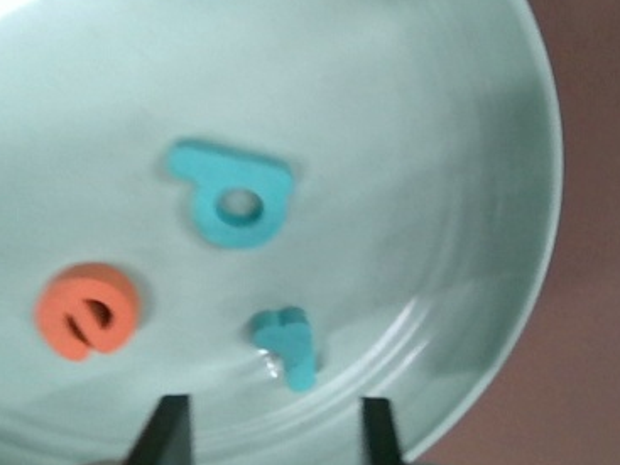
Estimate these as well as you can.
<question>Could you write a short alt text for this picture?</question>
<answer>Two blue pieces and an orange one, shaped like letters, lie in a pale green round dish on a brown surface.</answer>
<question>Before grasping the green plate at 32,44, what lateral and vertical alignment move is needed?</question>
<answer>Shift 6 centimetres to the left and 10 centimetres up.</answer>
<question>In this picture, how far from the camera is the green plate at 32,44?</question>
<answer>Somewhere near 15 centimetres.</answer>
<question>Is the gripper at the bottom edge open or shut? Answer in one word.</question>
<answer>Open</answer>
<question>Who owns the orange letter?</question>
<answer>I can't tell from the photo who owns it.</answer>
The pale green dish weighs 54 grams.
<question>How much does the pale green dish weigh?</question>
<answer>The pale green dish weighs 54 grams.</answer>
